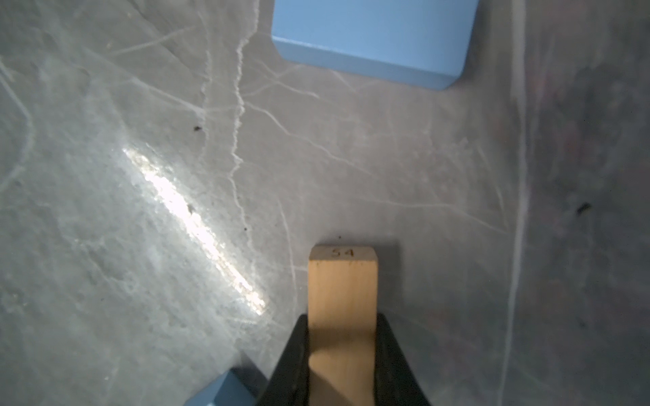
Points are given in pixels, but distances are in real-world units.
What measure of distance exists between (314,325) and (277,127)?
67mm

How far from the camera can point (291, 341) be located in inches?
3.07

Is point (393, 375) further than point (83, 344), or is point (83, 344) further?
point (83, 344)

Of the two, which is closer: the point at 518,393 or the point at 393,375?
the point at 393,375

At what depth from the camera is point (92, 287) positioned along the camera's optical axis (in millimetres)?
95

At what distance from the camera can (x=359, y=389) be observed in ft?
0.263

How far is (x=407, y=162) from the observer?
8.5 centimetres

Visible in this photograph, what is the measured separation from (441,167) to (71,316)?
0.163 m

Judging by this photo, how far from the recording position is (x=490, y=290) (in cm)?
9.3

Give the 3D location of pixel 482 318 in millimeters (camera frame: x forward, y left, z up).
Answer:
(95, -64, -46)

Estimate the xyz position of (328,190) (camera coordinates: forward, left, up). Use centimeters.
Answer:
(8.8, 0.0, 0.3)

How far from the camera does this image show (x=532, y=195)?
0.087m

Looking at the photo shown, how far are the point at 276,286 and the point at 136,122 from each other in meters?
0.079

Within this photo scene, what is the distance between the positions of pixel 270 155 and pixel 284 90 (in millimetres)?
22

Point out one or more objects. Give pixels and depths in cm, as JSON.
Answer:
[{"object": "light blue slab", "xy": [372, 38], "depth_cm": 6.7}]

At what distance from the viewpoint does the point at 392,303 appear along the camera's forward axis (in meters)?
0.094

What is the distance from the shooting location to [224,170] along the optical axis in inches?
3.43
